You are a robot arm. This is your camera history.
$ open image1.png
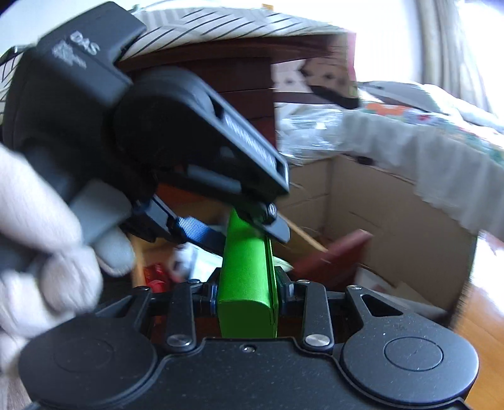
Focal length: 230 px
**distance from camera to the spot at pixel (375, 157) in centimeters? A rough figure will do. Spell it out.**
Sixty-nine centimetres

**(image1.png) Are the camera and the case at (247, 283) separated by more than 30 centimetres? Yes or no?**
No

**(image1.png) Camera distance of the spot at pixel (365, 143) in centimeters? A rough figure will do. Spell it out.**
Seventy-one centimetres

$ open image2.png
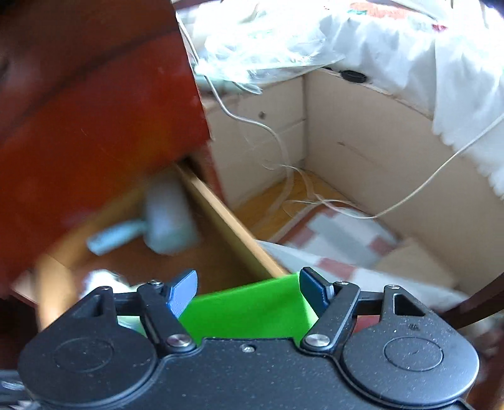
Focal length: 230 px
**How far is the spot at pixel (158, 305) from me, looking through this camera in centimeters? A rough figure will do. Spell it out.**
Seven centimetres

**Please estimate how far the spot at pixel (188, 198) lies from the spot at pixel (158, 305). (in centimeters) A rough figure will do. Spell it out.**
Twenty-six centimetres

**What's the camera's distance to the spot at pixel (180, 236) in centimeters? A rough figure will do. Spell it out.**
Thirty-one centimetres

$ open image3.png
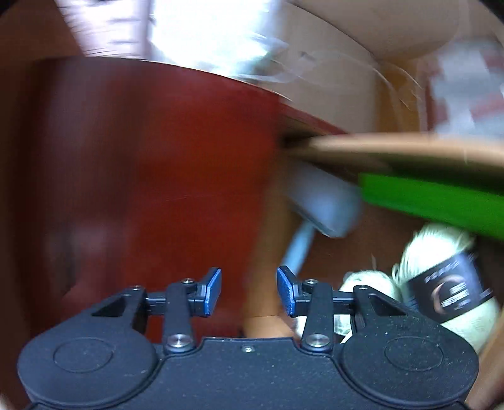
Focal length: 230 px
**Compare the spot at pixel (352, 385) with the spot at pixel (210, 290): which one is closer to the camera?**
The spot at pixel (352, 385)

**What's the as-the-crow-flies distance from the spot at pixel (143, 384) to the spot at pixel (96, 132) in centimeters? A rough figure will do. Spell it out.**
Seventeen centimetres

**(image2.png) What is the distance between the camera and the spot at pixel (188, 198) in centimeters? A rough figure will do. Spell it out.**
Thirty-three centimetres

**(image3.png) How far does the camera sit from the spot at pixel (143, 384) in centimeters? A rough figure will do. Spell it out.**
Four centimetres

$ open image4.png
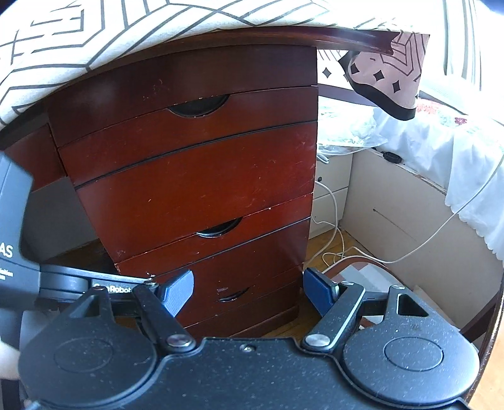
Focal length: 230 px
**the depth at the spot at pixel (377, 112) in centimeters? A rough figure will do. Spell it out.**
Sixty-four centimetres

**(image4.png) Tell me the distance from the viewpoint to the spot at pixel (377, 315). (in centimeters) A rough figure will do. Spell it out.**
Eight centimetres

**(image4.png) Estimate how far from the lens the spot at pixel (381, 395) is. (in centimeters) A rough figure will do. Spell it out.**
Three centimetres

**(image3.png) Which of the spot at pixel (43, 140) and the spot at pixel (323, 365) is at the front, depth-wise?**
The spot at pixel (323, 365)

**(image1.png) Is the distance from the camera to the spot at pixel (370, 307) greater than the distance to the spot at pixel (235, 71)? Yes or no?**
No

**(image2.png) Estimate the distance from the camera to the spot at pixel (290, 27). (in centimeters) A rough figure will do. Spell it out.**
Forty-two centimetres

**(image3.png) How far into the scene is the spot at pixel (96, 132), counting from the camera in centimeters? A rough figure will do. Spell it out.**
Fifteen centimetres

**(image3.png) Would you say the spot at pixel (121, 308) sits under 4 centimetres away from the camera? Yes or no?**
No

